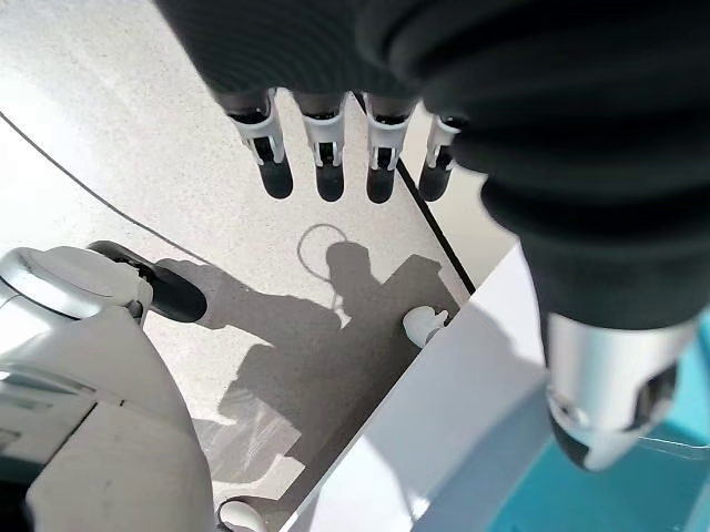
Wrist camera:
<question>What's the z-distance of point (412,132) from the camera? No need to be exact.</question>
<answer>27 in</answer>
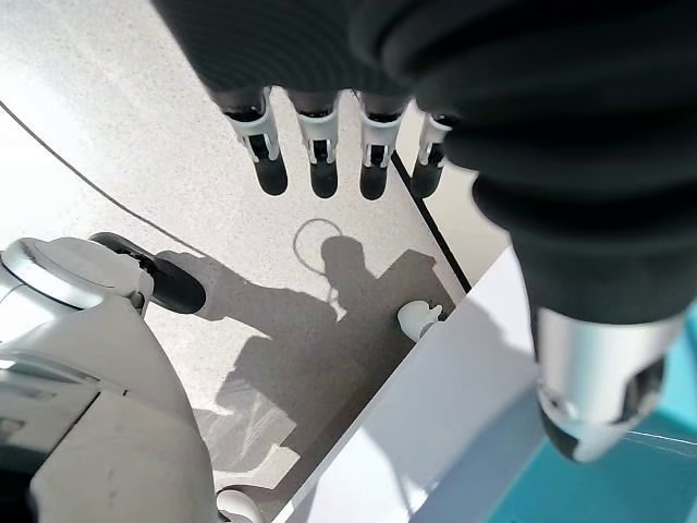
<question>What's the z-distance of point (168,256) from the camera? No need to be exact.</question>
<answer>24 in</answer>
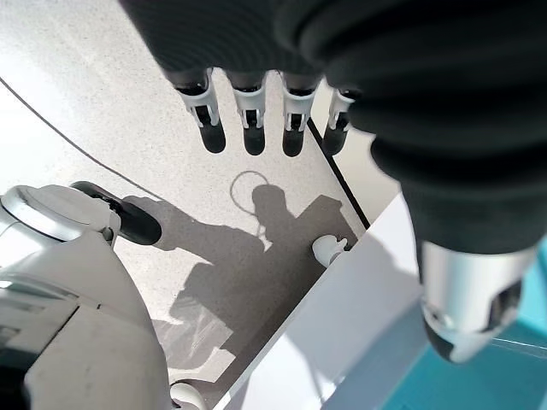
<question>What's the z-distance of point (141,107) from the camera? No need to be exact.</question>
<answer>23 in</answer>
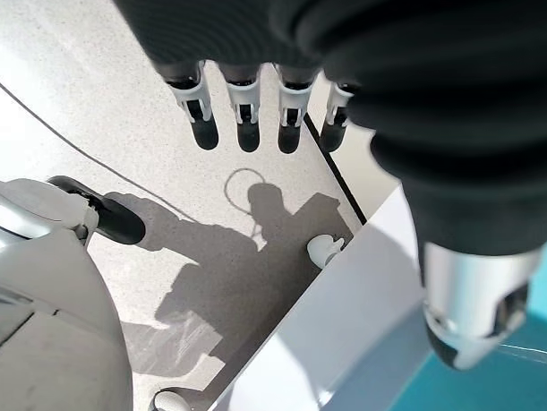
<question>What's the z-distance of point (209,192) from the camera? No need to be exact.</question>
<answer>27 in</answer>
